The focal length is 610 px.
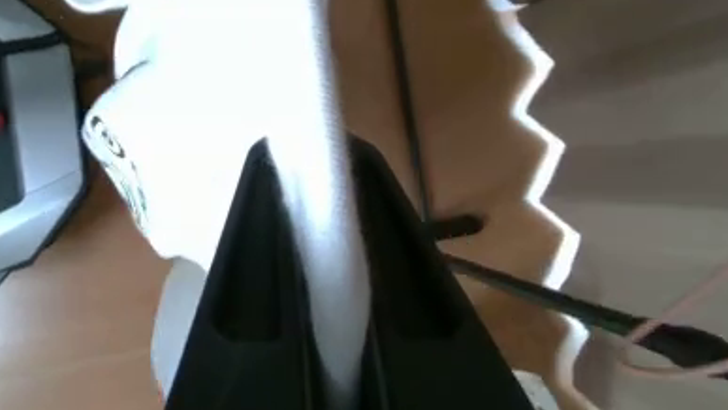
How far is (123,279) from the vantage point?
1191 millimetres

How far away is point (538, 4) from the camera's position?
1.328 m

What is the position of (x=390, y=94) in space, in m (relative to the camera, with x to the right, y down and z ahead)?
(0.054, -0.237, 1.317)

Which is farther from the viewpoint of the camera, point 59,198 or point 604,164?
point 604,164

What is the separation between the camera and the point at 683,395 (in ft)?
3.829

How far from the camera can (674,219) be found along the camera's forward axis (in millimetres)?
1095

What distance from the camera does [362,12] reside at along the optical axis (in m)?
1.286

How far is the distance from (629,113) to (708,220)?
0.232m

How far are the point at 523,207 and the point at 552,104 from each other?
0.235 m

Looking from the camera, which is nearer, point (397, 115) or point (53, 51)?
point (53, 51)

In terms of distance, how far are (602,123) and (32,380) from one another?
123.6 centimetres

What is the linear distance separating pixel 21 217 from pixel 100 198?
0.811 feet

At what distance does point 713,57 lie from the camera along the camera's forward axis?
0.949 m

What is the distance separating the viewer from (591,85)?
1227 millimetres

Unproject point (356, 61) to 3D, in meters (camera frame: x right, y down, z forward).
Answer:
(-0.018, -0.307, 1.291)

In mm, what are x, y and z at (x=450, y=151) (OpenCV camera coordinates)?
(185, -118, 1366)

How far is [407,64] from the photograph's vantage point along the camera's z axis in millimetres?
1322

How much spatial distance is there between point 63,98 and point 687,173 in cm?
100.7

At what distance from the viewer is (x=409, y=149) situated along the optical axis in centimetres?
133.5

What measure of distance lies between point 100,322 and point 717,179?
111.8cm
